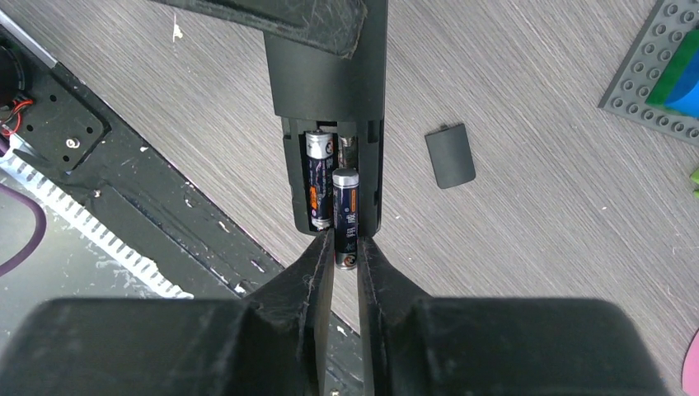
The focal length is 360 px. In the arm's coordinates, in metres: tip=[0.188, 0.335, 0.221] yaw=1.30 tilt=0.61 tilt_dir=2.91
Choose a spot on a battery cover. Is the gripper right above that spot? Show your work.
Battery cover: pixel (448, 140)
Going straight down, the gripper lands at: (344, 239)
Gap right in the picture ~ 0.089 m
Gap up in the picture ~ 0.020 m
Picture right, in the arm's axes = (cos(yaw), sin(yaw)) = (cos(1.30), sin(1.30)) = (0.267, 0.964)
Picture up, in the arm's axes = (-sin(yaw), cos(yaw)) = (-0.964, 0.267)
Move = gap right * picture right + gap up * picture up = 0.089 * (0.267, 0.964) + 0.020 * (-0.964, 0.267) = (0.004, 0.091) m
New position = tip + move = (0.188, 0.335) + (0.004, 0.091) = (0.192, 0.426) m
Distance to move = sqrt(0.004**2 + 0.091**2) = 0.091 m
Lined up (within 0.02 m)? 0.091 >= 0.02, so no
